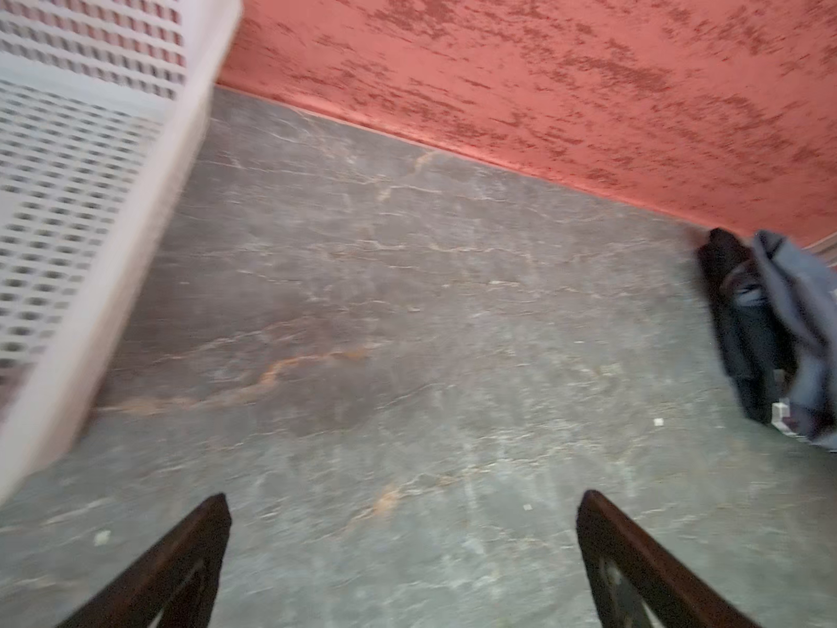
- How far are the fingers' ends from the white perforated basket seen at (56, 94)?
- 40.2 centimeters
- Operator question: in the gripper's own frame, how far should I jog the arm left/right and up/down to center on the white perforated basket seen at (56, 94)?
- 28.2 centimeters left and 10.6 centimeters up
